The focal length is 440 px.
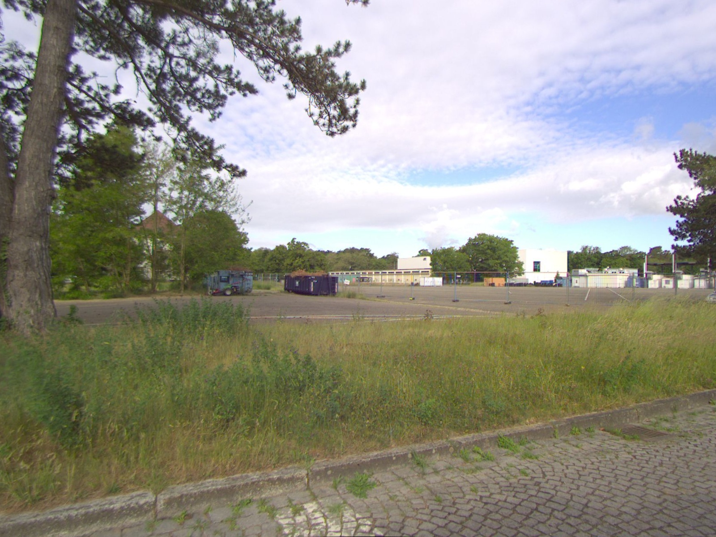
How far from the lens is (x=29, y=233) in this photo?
25.4 feet

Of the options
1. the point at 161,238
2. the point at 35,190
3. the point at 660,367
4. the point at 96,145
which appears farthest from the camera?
the point at 161,238

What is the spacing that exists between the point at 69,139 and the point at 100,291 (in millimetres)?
15800

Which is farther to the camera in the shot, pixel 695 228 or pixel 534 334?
pixel 695 228

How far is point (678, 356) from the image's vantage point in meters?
7.08

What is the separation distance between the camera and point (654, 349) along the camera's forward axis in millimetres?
7237

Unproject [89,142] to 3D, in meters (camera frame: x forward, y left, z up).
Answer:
(12.29, 7.37, 3.31)

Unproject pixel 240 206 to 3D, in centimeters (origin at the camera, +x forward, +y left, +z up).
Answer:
(3083, 812, 414)

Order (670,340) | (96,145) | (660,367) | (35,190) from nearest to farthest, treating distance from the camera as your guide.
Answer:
(660,367)
(670,340)
(35,190)
(96,145)

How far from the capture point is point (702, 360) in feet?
23.6

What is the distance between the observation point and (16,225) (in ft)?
24.9

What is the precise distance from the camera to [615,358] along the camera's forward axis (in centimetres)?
646

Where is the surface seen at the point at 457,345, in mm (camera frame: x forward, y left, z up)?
(7667, -1743, -1290)

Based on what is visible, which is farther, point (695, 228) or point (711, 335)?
point (695, 228)

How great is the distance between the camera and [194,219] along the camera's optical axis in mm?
28897

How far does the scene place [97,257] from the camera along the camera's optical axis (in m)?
24.4

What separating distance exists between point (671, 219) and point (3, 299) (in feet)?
121

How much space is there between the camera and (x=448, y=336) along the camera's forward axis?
28.1 feet

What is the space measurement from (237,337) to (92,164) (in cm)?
819

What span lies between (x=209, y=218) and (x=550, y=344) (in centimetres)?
2462

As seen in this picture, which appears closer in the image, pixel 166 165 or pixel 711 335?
pixel 711 335

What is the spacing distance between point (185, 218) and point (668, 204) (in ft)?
108

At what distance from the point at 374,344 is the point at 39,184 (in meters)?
6.54
